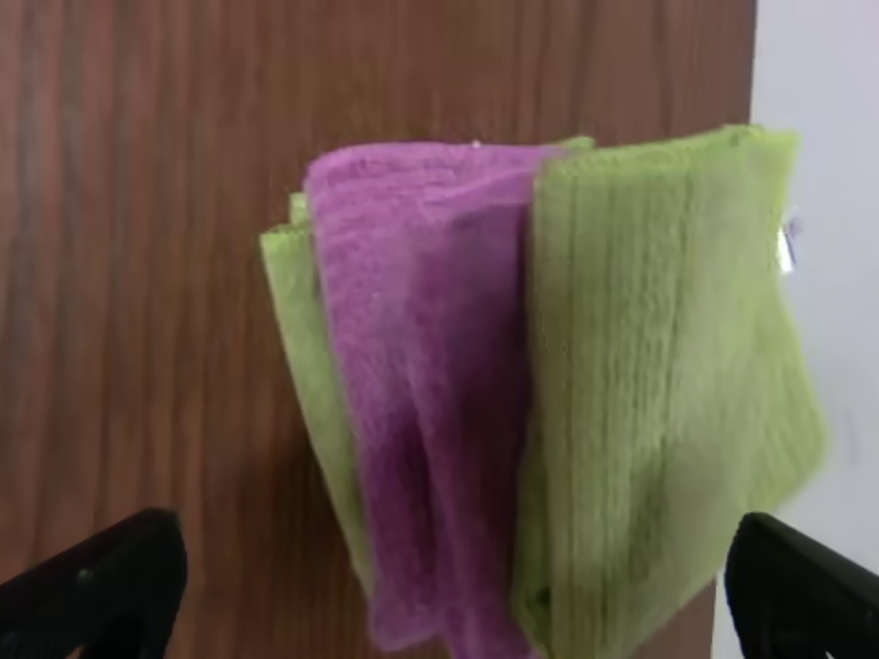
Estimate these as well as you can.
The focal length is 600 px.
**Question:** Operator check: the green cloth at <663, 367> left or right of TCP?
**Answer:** Right

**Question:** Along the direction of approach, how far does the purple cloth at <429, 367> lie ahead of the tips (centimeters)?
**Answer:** Approx. 6.8 cm

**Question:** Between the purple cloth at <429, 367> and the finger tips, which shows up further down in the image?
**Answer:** The finger tips

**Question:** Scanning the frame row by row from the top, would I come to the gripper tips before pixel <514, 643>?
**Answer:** Yes

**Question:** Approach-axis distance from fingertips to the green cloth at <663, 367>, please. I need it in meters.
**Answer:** Approx. 0.062 m

